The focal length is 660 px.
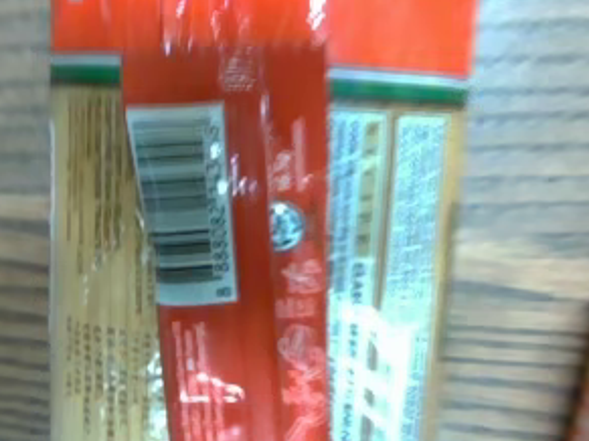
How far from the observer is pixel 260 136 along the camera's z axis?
0.362 ft

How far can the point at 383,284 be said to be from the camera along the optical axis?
4.84 inches

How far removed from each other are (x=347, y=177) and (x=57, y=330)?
66 mm

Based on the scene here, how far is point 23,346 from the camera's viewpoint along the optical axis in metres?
0.155

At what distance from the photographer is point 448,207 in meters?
0.128

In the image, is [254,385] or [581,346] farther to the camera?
[581,346]

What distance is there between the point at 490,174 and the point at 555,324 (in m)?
0.041

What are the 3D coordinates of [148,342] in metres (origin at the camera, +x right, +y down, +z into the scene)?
(-0.026, 0.022, 0.118)

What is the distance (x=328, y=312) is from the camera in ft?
0.400

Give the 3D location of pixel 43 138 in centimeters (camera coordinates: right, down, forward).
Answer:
(-5.7, -1.8, 14.7)

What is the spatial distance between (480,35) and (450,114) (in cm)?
3.6

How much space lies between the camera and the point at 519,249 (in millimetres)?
157

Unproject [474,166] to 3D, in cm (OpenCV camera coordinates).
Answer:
(4.2, -1.2, 15.3)

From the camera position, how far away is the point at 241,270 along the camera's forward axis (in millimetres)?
111

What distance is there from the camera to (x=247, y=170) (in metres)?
0.110

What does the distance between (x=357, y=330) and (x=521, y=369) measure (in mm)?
60

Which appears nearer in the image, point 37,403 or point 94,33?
point 94,33

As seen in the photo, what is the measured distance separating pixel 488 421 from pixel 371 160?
8.4 centimetres

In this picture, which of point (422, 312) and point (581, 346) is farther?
point (581, 346)

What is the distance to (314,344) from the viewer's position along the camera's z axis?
0.115 metres

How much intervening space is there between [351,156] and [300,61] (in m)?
0.019
